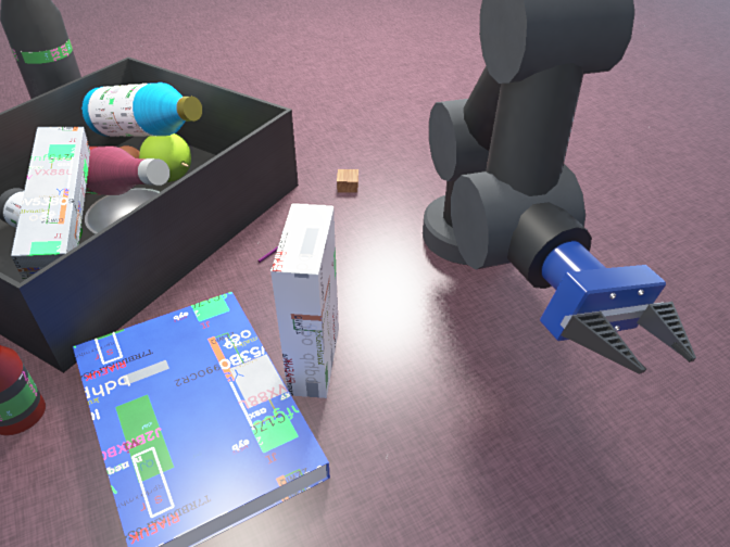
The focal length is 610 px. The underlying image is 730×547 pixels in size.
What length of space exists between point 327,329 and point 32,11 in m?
0.625

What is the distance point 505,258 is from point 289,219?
0.200 meters

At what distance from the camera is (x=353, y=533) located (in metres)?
0.513

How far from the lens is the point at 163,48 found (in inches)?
49.17

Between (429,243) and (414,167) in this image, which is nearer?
(429,243)

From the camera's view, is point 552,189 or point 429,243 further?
point 429,243

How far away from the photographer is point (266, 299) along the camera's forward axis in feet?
2.360

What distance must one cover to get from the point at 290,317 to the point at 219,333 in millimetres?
136

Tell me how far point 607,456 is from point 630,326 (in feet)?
0.439

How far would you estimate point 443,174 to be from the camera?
27.76 inches

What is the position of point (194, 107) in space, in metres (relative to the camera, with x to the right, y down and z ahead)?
(-0.215, -0.210, 0.789)

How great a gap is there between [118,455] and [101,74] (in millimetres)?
590

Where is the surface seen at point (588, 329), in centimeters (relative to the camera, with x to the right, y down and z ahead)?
(16.5, 4.1, 44.6)

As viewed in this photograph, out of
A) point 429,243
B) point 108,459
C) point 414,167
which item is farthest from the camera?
point 414,167

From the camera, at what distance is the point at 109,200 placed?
0.819 m

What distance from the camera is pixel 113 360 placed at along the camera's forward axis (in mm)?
617

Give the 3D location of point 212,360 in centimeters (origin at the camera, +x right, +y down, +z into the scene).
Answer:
(-15.1, 8.7, 61.6)

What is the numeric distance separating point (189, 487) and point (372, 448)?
0.533 feet

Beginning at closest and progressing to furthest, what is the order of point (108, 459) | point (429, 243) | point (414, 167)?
point (108, 459) < point (429, 243) < point (414, 167)

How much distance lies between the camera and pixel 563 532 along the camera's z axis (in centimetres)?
51.1

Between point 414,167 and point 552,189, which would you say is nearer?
point 552,189

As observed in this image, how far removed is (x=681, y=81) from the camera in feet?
3.800

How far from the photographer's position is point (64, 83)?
0.905 m
